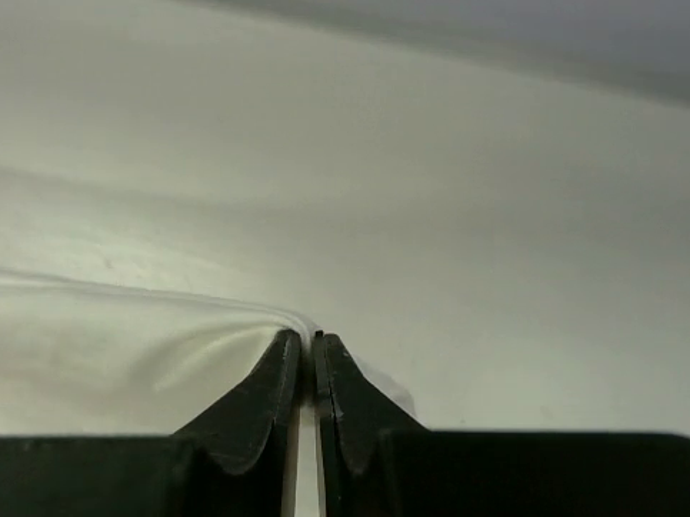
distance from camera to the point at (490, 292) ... 375 millimetres
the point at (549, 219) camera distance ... 391 millimetres
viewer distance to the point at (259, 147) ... 392 millimetres
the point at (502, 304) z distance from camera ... 373 millimetres
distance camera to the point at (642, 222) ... 395 millimetres
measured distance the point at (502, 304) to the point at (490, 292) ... 11 millimetres
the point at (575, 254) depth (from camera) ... 385 millimetres
